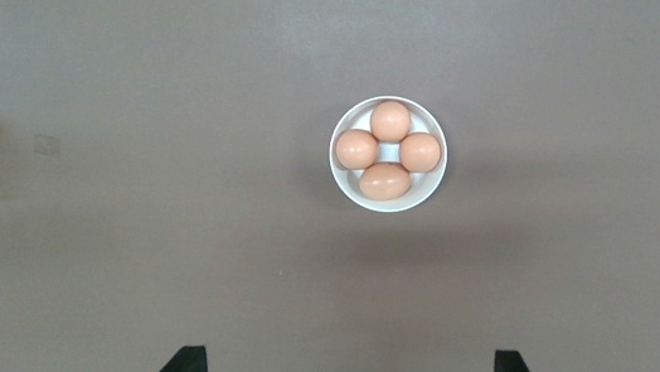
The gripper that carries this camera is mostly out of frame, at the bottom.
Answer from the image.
If the gripper moves 50 centimetres in the direction it points, is it still short of the bowl at (387,154), or not? Answer yes or no.
no
Looking at this wrist-camera photo, should the end effector go up or down to be pointed right at the bowl at (387,154)? Reply in plain English.
Move up in the image.
Please say whether the bowl at (387,154) lies to the right of the robot's hand. Answer yes or no.
yes
